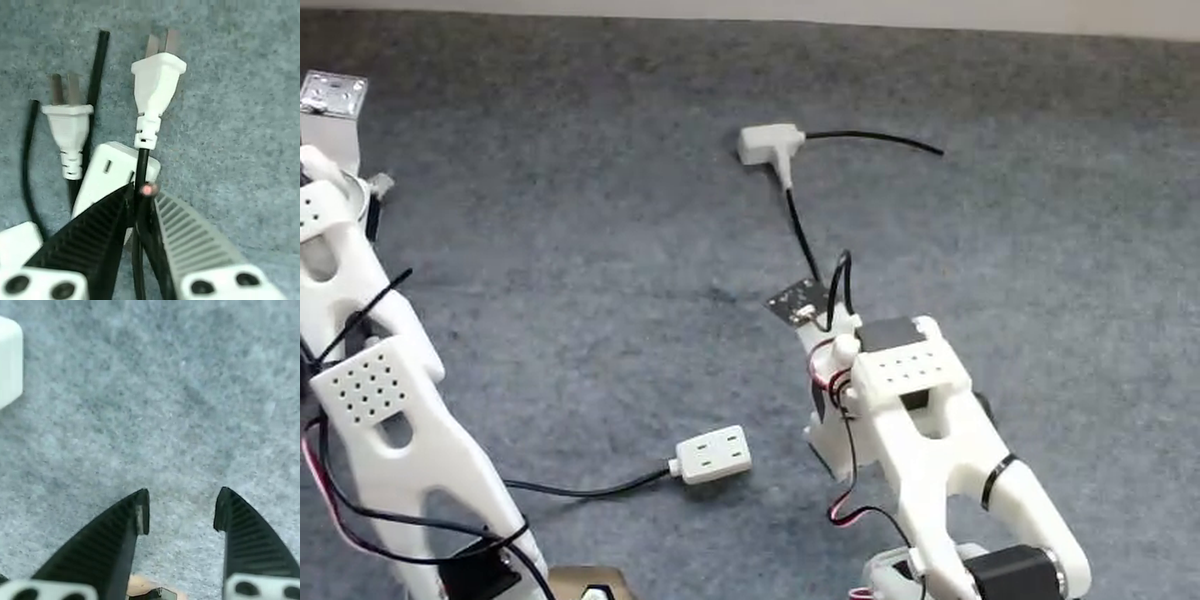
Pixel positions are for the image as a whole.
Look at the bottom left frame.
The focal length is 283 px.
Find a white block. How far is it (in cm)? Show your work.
Position in the image: (0, 362)
Endpoints: (2, 316), (2, 407)
Size in the image = 407 - 316 = 91 px
Physical size ≈ 3.2 cm
Distance = focal length * physical size / size in the image = 283 * 3.2 / 91 = 10.0 cm
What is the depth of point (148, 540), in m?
0.162
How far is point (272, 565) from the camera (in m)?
0.082
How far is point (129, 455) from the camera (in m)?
0.131
